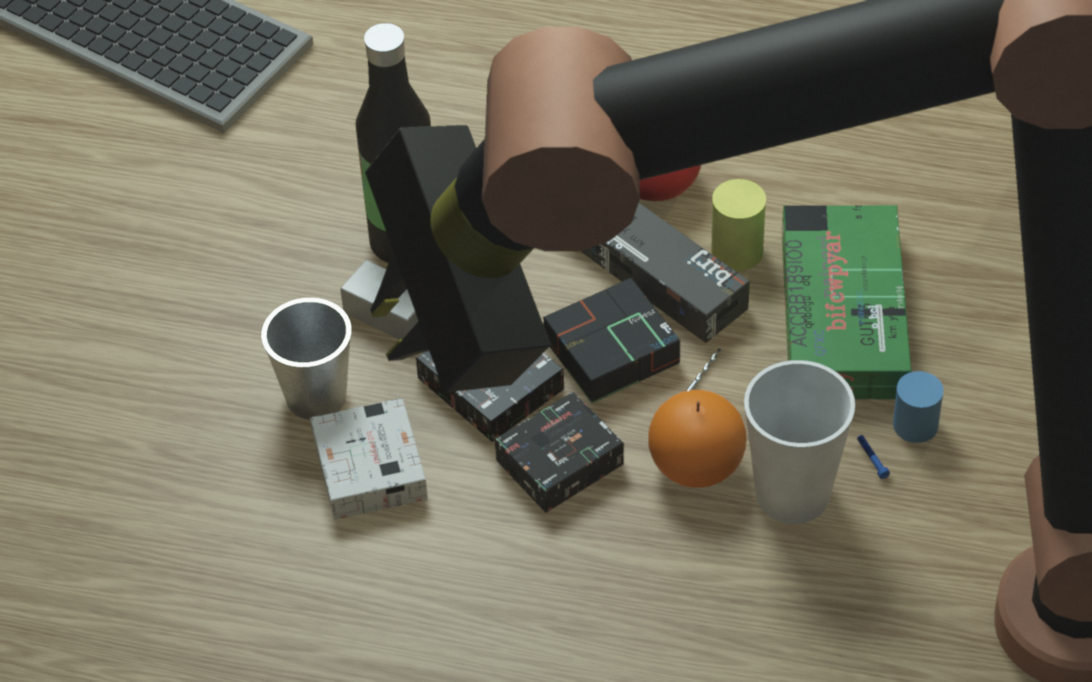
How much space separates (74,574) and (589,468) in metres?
0.40

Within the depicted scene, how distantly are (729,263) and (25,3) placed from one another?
0.70 meters

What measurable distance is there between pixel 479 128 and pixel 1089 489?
0.73 m

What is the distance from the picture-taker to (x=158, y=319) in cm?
215.3

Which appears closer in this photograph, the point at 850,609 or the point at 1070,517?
the point at 1070,517

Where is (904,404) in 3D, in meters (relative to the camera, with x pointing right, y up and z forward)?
(0.275, -0.049, 2.021)

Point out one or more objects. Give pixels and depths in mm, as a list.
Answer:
- cup (310, 355): 2093 mm

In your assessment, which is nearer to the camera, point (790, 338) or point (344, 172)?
point (790, 338)

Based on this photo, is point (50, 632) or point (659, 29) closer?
point (50, 632)

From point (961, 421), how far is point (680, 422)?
0.775 feet

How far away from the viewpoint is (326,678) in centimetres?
192.8

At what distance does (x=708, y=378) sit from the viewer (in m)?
2.10

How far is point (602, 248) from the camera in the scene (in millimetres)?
2155

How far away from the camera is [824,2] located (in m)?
2.37

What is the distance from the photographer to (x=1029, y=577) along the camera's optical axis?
1.92 metres

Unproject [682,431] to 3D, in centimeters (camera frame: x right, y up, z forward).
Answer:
(10.3, -6.8, 198.2)

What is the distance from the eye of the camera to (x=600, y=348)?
6.828 ft

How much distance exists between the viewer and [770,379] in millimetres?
1964
